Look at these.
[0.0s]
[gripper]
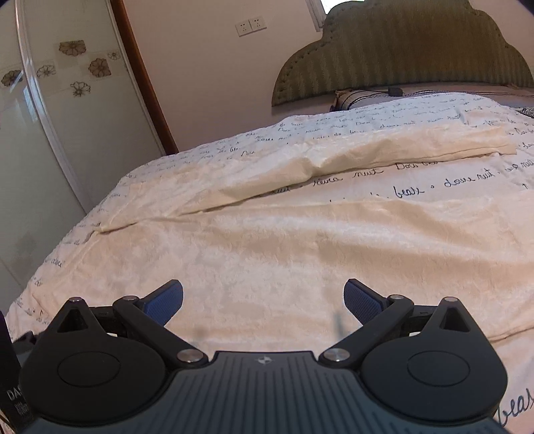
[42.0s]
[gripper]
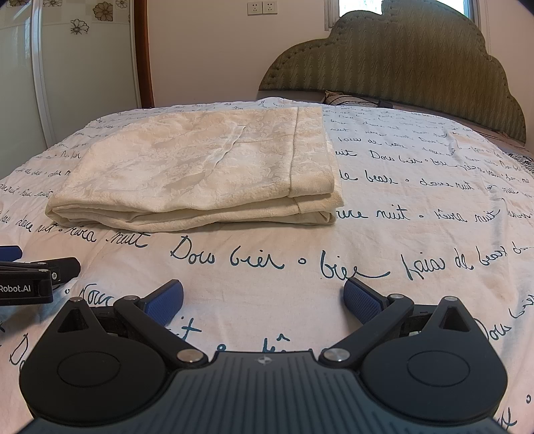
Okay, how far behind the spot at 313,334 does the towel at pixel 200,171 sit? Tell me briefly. About 3.6 in further away.
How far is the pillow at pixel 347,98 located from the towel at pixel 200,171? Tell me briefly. That's roughly 46.0 in.
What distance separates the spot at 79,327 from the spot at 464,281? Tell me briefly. I get 8.7 in.
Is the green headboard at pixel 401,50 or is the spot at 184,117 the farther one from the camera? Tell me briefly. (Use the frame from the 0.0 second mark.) The spot at 184,117 lies farther out.
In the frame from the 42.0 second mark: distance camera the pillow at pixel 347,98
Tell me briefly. About 43.1 in.
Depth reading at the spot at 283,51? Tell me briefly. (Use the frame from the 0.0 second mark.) Looks like 47.3 in.
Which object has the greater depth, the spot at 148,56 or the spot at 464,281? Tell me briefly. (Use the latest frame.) The more distant is the spot at 148,56.
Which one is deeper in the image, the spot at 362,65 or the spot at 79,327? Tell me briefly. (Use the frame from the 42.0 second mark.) It's the spot at 362,65.
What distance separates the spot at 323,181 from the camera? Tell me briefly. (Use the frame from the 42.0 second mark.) Maybe 6.8 in.
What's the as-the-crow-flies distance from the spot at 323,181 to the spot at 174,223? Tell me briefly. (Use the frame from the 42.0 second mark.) About 4.5 in.
